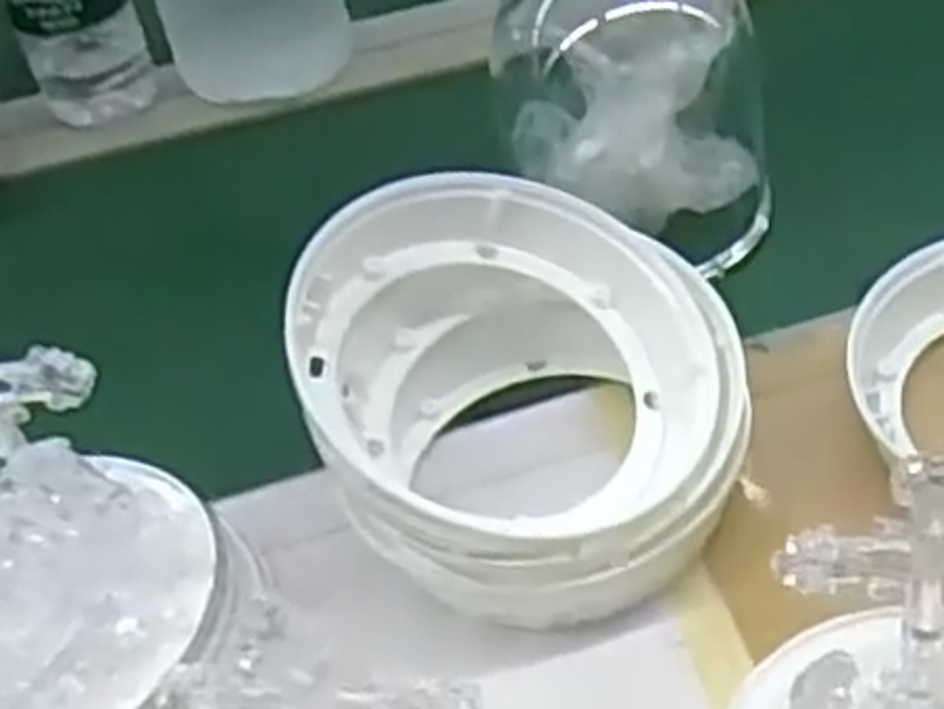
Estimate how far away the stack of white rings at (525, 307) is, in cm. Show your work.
Endpoints: (293, 387), (751, 390)
Actual size ≈ 17.2 cm
Size in pixels = √((751 − 293)² + (390 − 387)²) = 458 px
Focal length ≈ 1360 px
Distance from the camera = focal length × actual size / size in pixels = 1360 × 17.2 / 458 = 51.1 cm
